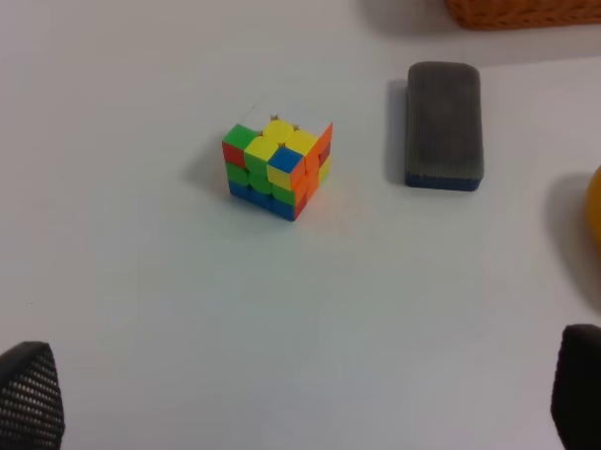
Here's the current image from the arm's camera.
Quick sanity check: is the multicoloured puzzle cube at pixel [277, 168] closer than 20 in to the end effector tips? Answer yes or no. -> yes
